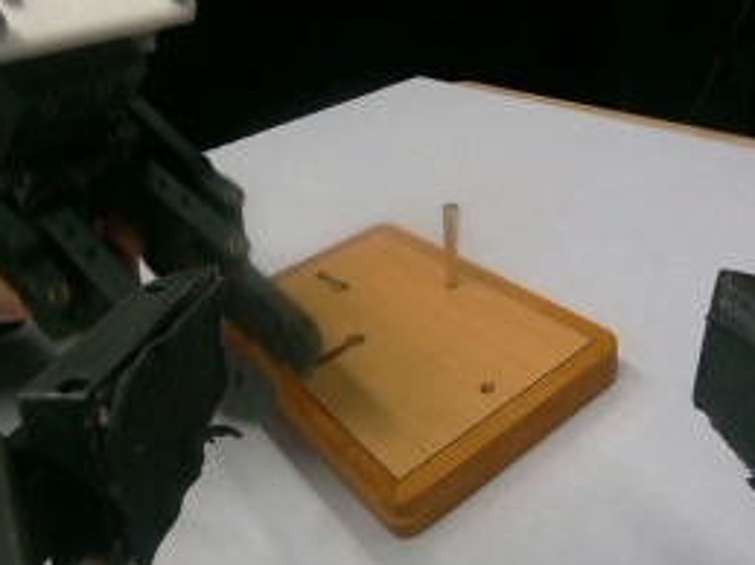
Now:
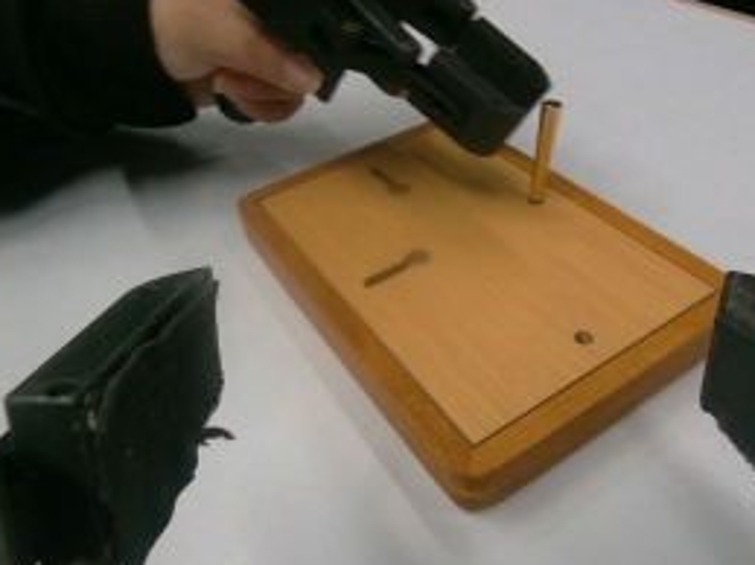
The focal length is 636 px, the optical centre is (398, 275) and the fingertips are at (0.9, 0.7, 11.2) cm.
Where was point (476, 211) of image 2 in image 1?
[402, 298]
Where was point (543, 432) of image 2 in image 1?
[454, 463]
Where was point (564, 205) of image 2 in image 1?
[474, 286]
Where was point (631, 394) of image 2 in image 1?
[527, 432]
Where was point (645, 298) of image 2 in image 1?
[537, 352]
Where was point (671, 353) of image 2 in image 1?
[557, 392]
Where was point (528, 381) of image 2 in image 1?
[442, 426]
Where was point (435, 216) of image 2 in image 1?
[369, 306]
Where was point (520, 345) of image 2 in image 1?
[436, 399]
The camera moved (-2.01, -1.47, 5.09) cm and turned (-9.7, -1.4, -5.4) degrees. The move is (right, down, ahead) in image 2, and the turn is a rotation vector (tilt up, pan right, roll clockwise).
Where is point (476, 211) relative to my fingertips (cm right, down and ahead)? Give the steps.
Same point in image 1: (402, 298)
Lens distortion: small
With the camera's turn undone = (402, 298) rotated by (9.7, 1.4, 5.4) degrees = (421, 191)
Disparity in x = 421 − 476 = -55 px
Pixels from centre = 421 − 398 = 23 px
Depth = (focal length × move right − pixels from centre × move ahead) ÷ disparity = (636 × (-2.01) − 23 × 5.09) ÷ (-55) = (-1278.36 − 117.07) ÷ (-55) = -1395.43 ÷ (-55) = 25.4 cm
Right of the camera = (x − centre x) × depth ÷ focal length = (476 − 398) × 25.4 ÷ 636 = 3.1 cm
Down from the camera = (y − centre y) × depth ÷ focal length = (211 − 275) × 25.4 ÷ 636 = -2.6 cm
Offset = (right, down, depth) − fingertips = (3.1, -2.6, 25.4) − (0.9, 0.7, 11.2) = (2.2, -3.3, 14.2) cm
Between the fingers? no
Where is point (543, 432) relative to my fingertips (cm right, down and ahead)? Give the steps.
Same point in image 1: (454, 463)
Lens distortion: small
With the camera's turn undone = (454, 463) rotated by (9.7, 1.4, 5.4) degrees = (455, 356)
Disparity in x = 455 − 543 = -88 px
Pixels from centre = 455 − 398 = 57 px
Depth = (focal length × move right − pixels from centre × move ahead) ÷ disparity = (636 × (-2.01) − 57 × 5.09) ÷ (-88) = (-1278.36 − 290.13) ÷ (-88) = -1568.49 ÷ (-88) = 17.8 cm
Right of the camera = (x − centre x) × depth ÷ focal length = (543 − 398) × 17.8 ÷ 636 = 4.1 cm
Down from the camera = (y − centre y) × depth ÷ focal length = (432 − 275) × 17.8 ÷ 636 = 4.4 cm
Offset = (right, down, depth) − fingertips = (4.1, 4.4, 17.8) − (0.9, 0.7, 11.2) = (3.2, 3.7, 6.6) cm
Between the fingers? no
